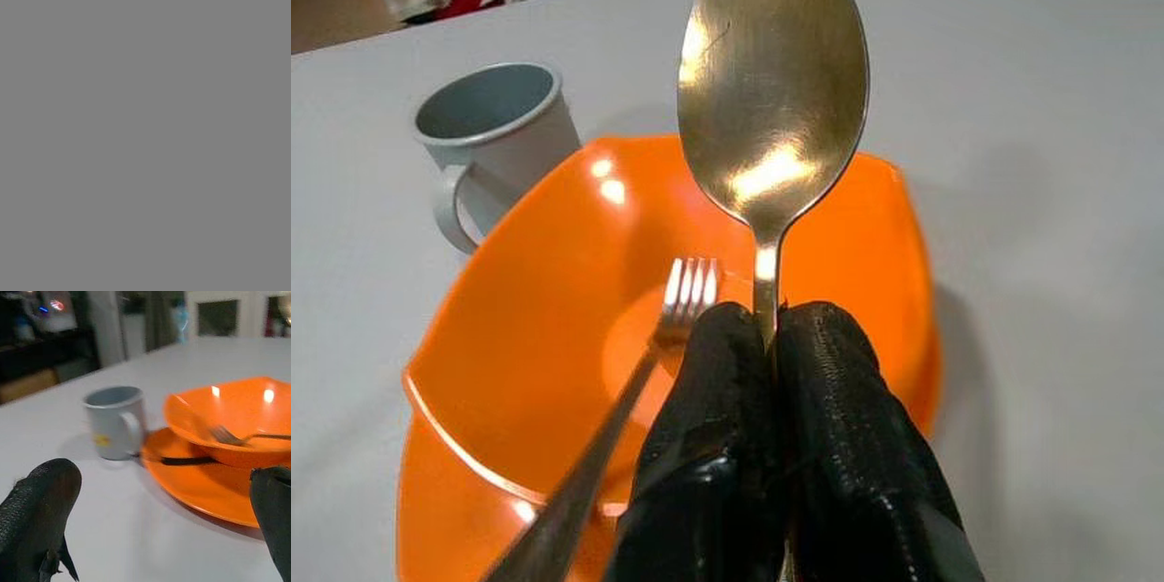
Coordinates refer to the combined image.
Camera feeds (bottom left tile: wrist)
1. Any idea how wide the mug at (115,421) is in mm?
73 mm
2. Quick question, how long is the mug at (115,421) in mm?
105 mm
